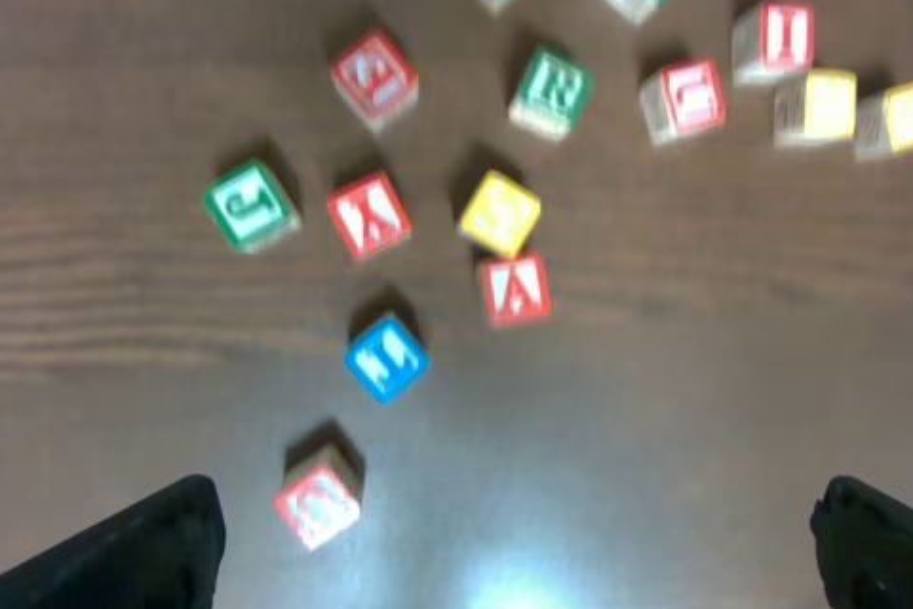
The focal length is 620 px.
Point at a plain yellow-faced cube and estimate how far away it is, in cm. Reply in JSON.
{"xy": [499, 217], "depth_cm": 29.8}
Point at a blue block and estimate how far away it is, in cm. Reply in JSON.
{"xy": [385, 358], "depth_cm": 29.0}
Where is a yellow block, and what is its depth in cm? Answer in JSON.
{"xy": [910, 99], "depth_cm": 33.6}
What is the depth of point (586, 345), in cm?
34.0
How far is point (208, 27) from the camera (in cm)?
29.7
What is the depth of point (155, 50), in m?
0.29
